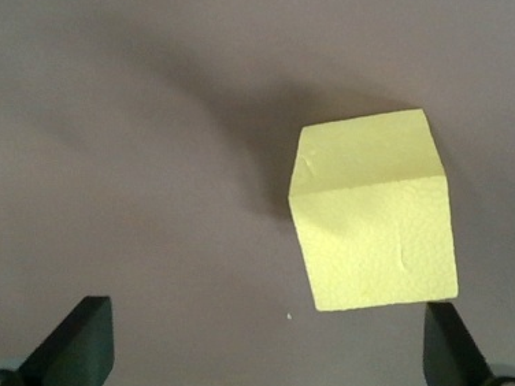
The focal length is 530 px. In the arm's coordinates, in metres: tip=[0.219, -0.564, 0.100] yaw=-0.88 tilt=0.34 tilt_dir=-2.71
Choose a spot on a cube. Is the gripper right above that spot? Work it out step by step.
Cube: pixel (374, 212)
Spot straight below the gripper: (300, 164)
Gap right in the picture ≈ 0.034 m
Gap up in the picture ≈ 0.015 m, ignoring height (the point only appears below the landing spot because of the viewpoint)
Picture right, in the arm's axes = (cos(yaw), sin(yaw)) = (cos(-0.88), sin(-0.88)) = (0.637, -0.771)
Picture up, in the arm's axes = (-sin(yaw), cos(yaw)) = (0.771, 0.637)
Move = gap right · picture right + gap up · picture up = 0.034 · (0.637, -0.771) + 0.015 · (0.771, 0.637) = (0.033, -0.017) m
Target = tip + move = (0.219, -0.564) + (0.033, -0.017) = (0.252, -0.581) m
Length of the move = √(0.033² + (-0.017)²) = 0.037 m
Lined up (within 0.02 m)? 0.037 ≥ 0.02, so no
